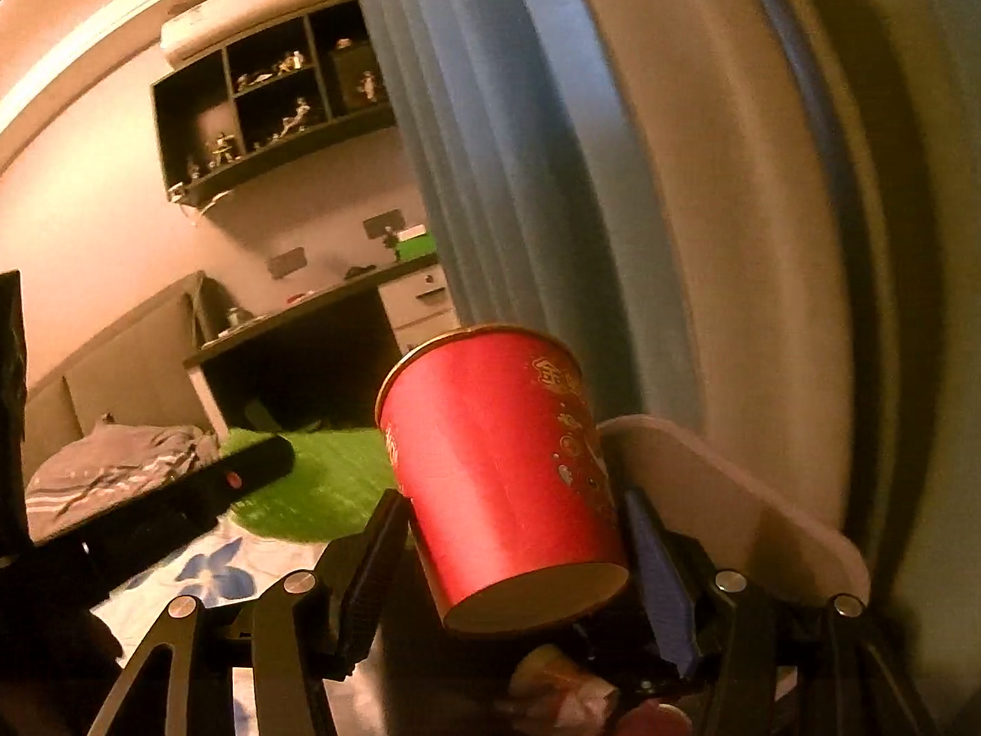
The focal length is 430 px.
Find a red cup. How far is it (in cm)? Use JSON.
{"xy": [486, 424], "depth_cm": 10.8}
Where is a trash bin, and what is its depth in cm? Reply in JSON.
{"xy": [737, 521], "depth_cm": 21.7}
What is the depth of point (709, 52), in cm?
17.2
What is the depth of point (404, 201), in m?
1.654
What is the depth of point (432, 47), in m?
0.540
